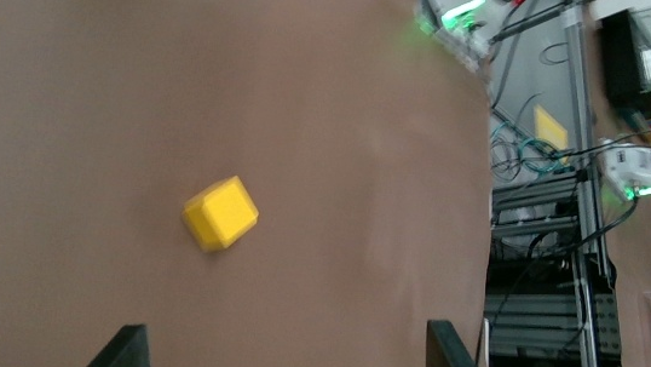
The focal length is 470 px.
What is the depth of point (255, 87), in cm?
61.7
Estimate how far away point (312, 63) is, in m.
0.701
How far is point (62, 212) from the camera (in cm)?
42.9
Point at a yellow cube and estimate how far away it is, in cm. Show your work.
Position in the image: (220, 214)
Opposite edges: (193, 233), (249, 197)
Size in the image = √((249 − 193)² + (233 − 197)²) = 67 px
True size ≈ 7.0 cm
Distance from the camera = focal length × true size / size in the image = 470 × 7.0 / 67 = 49.1 cm
